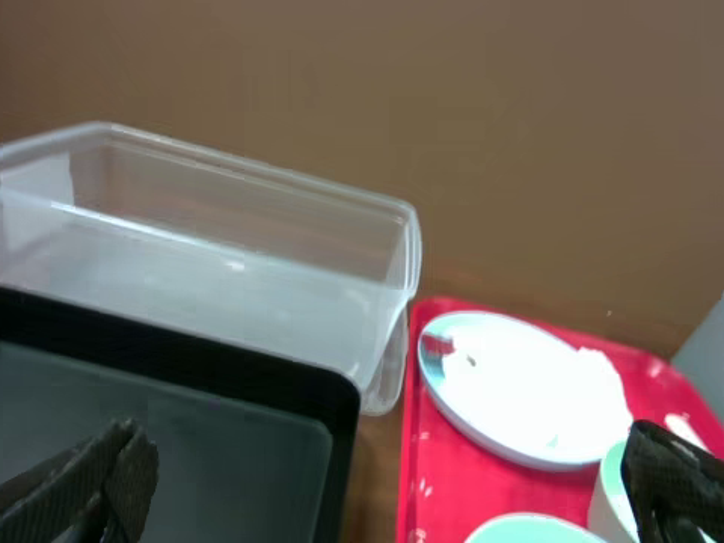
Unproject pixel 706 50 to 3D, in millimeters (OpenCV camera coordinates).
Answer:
(368, -237, 498)

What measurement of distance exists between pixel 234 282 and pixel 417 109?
0.338 m

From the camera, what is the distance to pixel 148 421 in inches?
12.21

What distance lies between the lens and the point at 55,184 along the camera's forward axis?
0.416m

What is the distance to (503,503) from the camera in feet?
1.030

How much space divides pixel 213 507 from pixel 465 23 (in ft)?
1.639

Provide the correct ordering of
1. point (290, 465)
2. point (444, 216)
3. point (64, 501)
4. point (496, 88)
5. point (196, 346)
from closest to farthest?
1. point (64, 501)
2. point (290, 465)
3. point (196, 346)
4. point (496, 88)
5. point (444, 216)

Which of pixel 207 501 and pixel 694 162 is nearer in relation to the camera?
pixel 207 501

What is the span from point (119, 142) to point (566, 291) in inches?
21.65

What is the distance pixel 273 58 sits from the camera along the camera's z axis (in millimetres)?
550

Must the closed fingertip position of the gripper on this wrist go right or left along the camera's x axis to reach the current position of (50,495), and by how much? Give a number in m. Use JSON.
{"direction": "left", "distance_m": 0.048}

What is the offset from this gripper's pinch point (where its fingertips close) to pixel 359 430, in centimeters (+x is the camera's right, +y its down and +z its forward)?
(-0.6, 7.8, 25.1)

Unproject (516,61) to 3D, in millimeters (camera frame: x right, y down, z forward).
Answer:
(169, -230, 524)

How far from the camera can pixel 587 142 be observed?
0.556 meters

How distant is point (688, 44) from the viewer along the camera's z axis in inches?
19.57

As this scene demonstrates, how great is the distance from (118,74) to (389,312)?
1.525 feet

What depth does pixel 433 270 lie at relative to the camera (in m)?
0.605

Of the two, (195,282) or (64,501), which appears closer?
(64,501)

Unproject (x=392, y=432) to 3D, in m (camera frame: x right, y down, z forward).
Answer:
(0.023, 0.116, 0.352)

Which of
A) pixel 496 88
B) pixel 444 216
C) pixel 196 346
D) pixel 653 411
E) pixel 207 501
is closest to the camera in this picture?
pixel 207 501

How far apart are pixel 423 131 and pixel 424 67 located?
2.78 inches

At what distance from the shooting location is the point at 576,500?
1.083ft

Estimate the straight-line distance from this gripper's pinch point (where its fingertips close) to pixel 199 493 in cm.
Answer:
22.1

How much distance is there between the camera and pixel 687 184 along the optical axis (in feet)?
1.855

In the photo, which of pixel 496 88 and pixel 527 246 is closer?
pixel 496 88

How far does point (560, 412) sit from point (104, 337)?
35.4 cm

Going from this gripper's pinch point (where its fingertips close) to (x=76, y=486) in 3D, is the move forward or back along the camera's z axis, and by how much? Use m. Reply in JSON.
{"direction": "back", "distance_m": 0.020}
